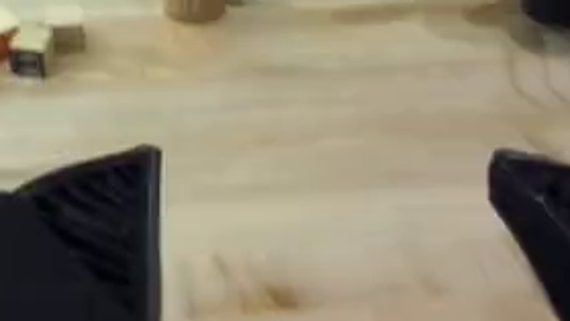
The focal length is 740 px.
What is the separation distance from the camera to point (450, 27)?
27.99 inches

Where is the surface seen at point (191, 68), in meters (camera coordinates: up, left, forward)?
(0.078, 0.080, 0.626)

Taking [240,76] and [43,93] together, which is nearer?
[43,93]

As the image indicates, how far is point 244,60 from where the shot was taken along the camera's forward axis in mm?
641

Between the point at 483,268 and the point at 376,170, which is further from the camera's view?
the point at 376,170

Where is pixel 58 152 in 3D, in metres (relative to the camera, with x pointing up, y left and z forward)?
(0.005, 0.169, 0.539)

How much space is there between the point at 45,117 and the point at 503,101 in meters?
0.372

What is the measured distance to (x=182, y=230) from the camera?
0.506 meters

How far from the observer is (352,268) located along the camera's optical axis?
0.505 m

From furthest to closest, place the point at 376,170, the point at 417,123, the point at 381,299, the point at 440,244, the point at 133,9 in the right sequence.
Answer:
the point at 133,9 > the point at 417,123 > the point at 376,170 > the point at 440,244 > the point at 381,299

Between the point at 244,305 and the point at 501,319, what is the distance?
0.159 meters

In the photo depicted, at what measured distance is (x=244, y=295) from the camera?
0.478 meters

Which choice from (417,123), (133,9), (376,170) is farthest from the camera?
(133,9)

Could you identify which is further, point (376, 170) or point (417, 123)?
point (417, 123)

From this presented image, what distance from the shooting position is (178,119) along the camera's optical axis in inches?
22.83

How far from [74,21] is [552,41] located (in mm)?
428

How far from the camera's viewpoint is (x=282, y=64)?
643mm

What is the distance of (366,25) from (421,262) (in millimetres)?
264

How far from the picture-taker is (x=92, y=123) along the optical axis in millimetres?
564

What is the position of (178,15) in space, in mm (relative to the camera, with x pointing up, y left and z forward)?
(132, 96, 665)

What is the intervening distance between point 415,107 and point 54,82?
0.969 feet

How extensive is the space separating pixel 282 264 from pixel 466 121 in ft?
0.700

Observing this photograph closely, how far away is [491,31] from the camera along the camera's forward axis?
71.3 centimetres
